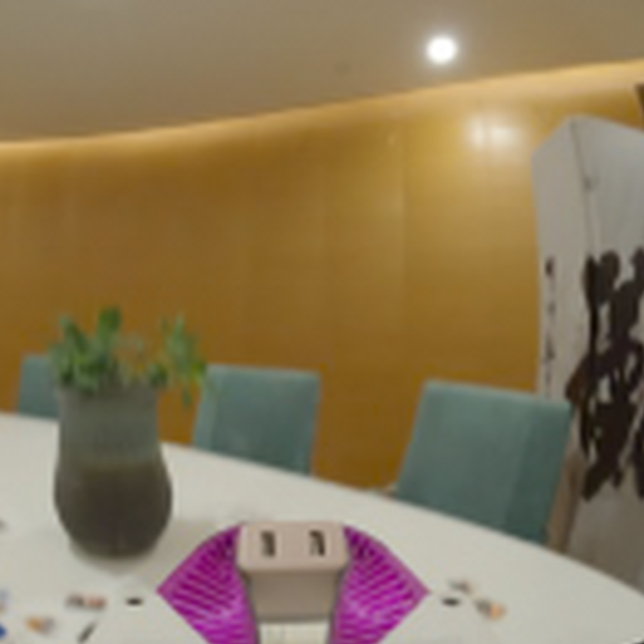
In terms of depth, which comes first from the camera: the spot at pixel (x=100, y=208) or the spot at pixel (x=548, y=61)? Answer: the spot at pixel (x=548, y=61)
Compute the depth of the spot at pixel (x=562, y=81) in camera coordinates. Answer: 2.0 m
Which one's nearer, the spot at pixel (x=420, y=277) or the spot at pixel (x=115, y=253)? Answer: the spot at pixel (x=420, y=277)
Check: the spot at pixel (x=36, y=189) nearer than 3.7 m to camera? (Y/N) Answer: Y
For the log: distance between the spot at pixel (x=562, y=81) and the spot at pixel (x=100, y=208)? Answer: 3.3 m
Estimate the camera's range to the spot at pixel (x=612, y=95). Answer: 1.8 m
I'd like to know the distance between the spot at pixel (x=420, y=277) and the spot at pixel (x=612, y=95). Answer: 1.7 m
